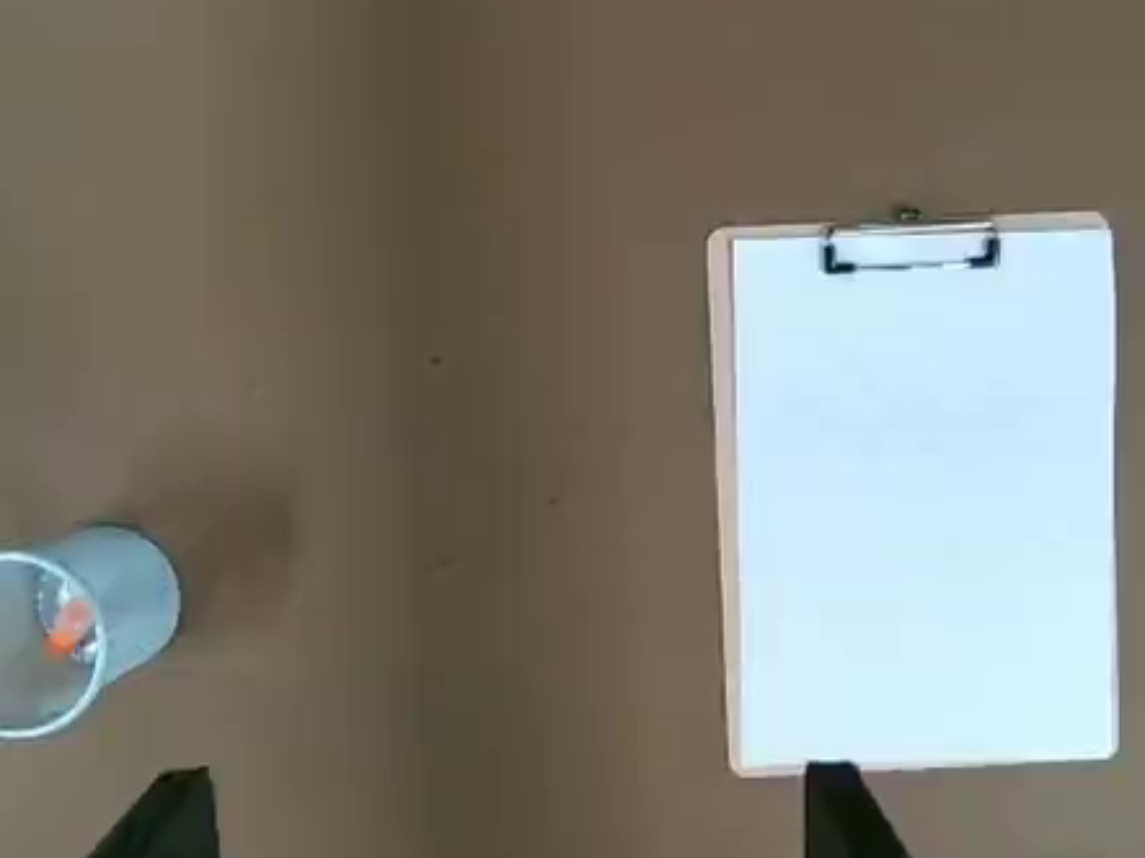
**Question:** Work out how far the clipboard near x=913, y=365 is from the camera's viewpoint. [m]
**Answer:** Estimated at 0.561 m.

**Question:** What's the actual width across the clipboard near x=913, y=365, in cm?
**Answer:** roughly 22.3 cm

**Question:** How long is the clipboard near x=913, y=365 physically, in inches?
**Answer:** I'd put the clipboard near x=913, y=365 at 12.4 in.

